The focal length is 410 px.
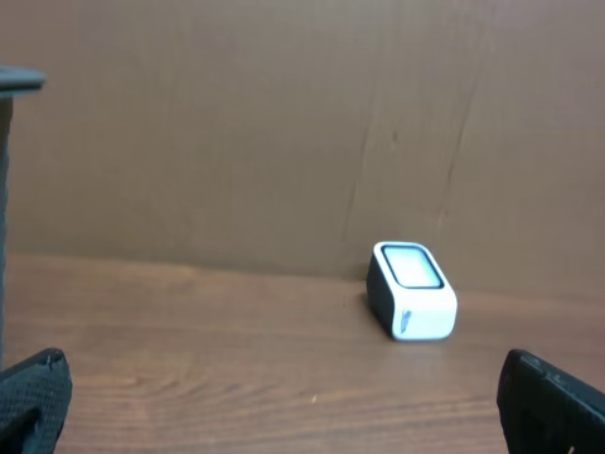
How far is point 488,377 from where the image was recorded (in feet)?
1.595

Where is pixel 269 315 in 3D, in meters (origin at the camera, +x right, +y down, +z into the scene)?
(-0.045, 0.117, 0.537)

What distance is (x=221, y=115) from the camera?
578mm

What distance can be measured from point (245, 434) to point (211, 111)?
41.8cm

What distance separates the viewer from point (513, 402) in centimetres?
8.7

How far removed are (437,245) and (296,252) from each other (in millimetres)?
230

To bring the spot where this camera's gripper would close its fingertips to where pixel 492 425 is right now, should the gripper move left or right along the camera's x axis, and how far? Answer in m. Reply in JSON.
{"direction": "right", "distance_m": 0.194}

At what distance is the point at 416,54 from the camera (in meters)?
0.574

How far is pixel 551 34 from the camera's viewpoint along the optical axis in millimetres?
583

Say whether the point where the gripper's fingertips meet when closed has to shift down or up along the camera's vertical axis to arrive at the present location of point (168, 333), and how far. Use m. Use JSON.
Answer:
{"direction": "down", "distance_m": 0.090}

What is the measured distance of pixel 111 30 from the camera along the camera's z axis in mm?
530

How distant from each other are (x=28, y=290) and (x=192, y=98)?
0.334 meters

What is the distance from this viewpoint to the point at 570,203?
2.211 feet

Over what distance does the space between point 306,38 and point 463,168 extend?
30.2 centimetres

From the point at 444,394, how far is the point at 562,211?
16.06 inches

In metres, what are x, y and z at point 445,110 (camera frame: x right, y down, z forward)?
(0.206, -0.169, 0.604)

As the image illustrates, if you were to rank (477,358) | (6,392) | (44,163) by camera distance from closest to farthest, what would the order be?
(6,392)
(477,358)
(44,163)

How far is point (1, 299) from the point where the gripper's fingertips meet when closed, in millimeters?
262

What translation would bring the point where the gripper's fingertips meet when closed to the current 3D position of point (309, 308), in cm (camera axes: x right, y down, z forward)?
(1.5, 7.9, 47.5)

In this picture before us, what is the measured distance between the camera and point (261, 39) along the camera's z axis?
1.803 ft

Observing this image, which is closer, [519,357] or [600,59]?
[519,357]

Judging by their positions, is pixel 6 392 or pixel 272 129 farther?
pixel 272 129

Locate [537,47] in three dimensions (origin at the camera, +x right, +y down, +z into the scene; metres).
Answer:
(0.327, -0.251, 0.587)

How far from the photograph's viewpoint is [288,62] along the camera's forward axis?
0.562m

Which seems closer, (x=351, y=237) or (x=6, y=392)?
(x=6, y=392)

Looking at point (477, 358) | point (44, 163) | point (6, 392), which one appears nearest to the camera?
point (6, 392)

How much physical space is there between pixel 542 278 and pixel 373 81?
44.6 centimetres
